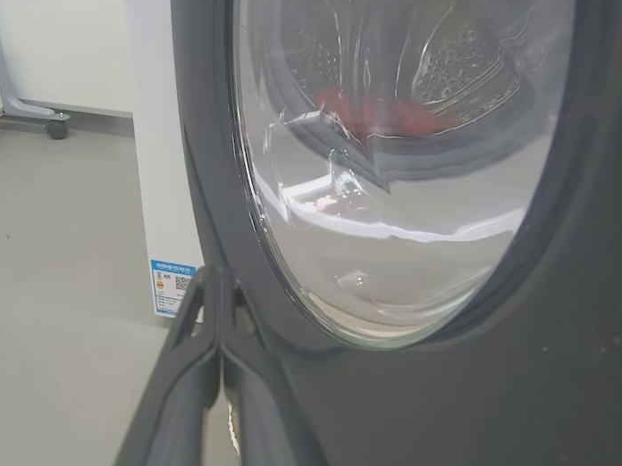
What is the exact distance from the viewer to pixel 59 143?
1.005 metres

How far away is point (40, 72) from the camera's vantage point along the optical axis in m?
0.929

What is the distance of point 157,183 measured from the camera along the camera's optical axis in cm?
47.2

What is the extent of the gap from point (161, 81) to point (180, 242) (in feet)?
0.682

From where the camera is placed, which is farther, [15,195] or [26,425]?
[15,195]

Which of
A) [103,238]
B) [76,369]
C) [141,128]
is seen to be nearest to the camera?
[141,128]

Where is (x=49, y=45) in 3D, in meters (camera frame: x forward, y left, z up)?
(0.888, 0.607, 0.442)

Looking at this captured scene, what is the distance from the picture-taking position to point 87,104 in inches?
38.57

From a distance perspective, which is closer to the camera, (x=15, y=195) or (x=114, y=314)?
(x=114, y=314)

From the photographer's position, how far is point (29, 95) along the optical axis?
0.969 m

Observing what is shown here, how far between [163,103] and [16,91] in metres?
0.851

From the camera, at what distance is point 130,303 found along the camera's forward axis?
0.656 meters

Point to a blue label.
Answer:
(172,286)

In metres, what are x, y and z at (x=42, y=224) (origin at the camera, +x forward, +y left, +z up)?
(0.762, 0.520, 0.011)

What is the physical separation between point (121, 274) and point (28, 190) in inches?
14.17

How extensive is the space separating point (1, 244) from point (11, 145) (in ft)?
1.331

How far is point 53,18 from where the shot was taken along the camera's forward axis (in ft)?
2.784

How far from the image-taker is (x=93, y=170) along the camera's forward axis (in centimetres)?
92.9
